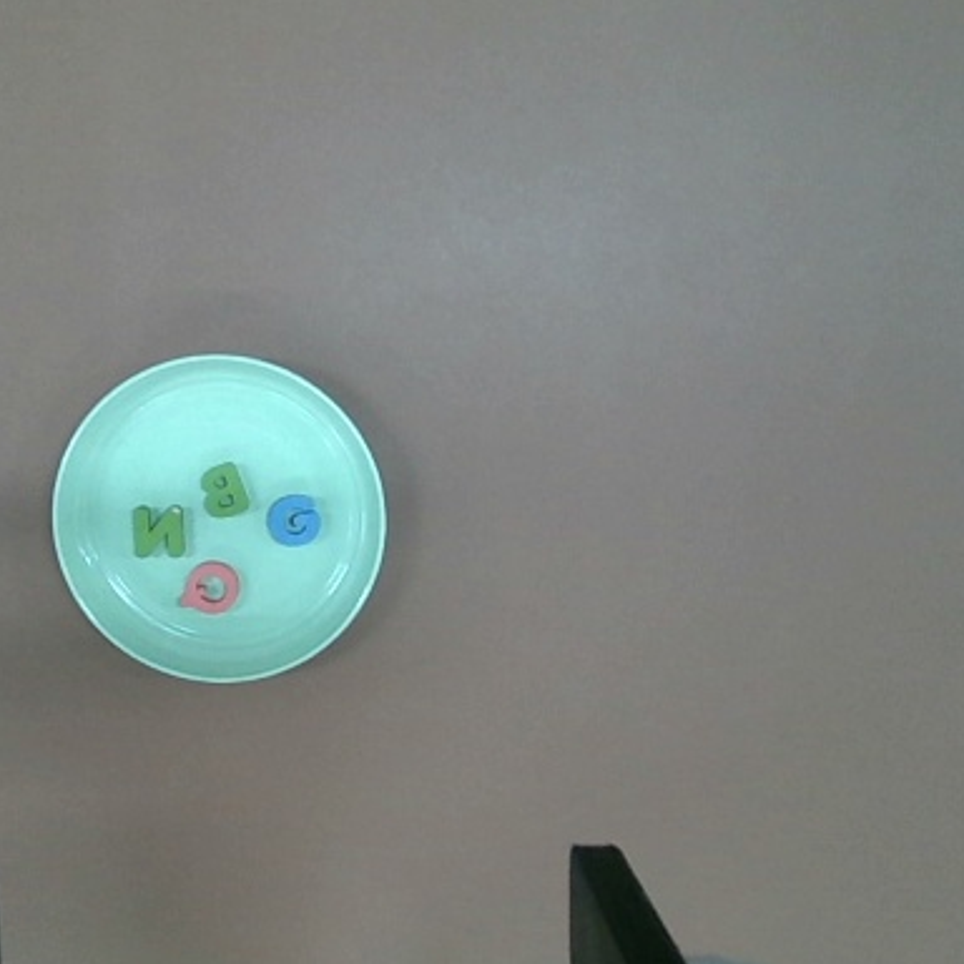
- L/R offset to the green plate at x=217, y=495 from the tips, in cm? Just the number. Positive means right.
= -6.4
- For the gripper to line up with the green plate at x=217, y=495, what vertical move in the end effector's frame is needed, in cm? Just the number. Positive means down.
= -1.9
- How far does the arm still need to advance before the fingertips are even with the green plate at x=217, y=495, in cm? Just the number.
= 43.6
